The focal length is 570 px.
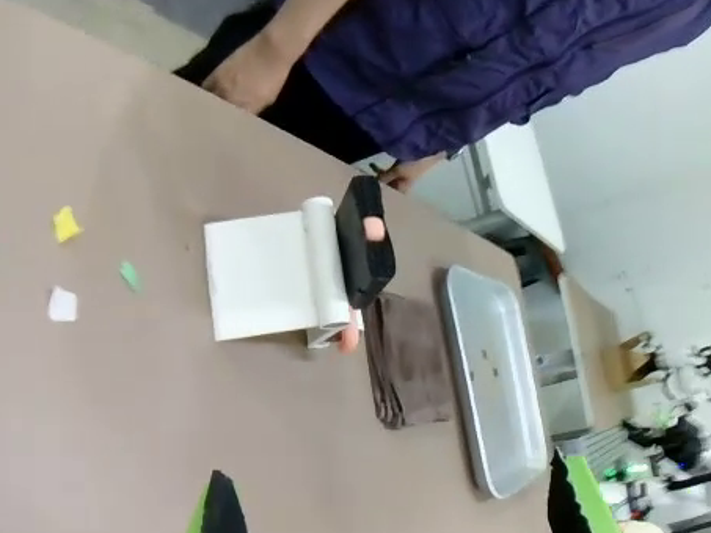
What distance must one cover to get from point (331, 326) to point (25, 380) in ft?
0.79

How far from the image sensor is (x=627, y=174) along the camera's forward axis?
12.447 feet

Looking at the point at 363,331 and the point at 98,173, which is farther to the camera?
the point at 363,331

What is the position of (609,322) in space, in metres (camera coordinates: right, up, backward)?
(1.364, -0.277, -2.827)

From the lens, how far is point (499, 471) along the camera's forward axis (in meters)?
0.84

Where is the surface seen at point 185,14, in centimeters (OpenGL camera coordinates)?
(-64.3, 95.9, -194.9)

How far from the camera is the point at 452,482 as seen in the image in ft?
2.31

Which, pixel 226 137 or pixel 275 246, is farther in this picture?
pixel 226 137

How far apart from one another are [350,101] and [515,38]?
0.799 ft

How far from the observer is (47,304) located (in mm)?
338

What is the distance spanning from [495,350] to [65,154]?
0.79m

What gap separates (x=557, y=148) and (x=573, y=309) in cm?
182.5

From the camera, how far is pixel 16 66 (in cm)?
35.5

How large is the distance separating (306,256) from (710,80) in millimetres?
3271

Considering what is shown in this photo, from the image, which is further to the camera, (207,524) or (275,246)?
(275,246)

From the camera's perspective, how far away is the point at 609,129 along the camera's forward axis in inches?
131.68

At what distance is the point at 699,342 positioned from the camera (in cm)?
342.6

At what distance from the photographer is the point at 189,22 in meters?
1.96

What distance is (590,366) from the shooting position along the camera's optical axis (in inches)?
84.33

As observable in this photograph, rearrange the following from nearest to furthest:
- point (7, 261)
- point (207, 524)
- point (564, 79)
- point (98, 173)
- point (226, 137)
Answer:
point (207, 524) → point (7, 261) → point (98, 173) → point (226, 137) → point (564, 79)

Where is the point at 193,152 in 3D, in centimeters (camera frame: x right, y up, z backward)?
(-14.6, 10.5, -49.6)

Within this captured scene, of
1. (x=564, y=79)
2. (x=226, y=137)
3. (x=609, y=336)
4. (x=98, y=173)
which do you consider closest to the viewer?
(x=98, y=173)

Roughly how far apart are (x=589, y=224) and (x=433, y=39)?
12.475 feet
